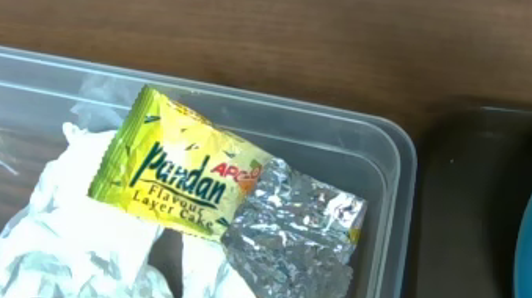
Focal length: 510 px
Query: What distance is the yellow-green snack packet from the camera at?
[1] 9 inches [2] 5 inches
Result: 1
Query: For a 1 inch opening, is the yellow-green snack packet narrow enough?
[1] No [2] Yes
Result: 1
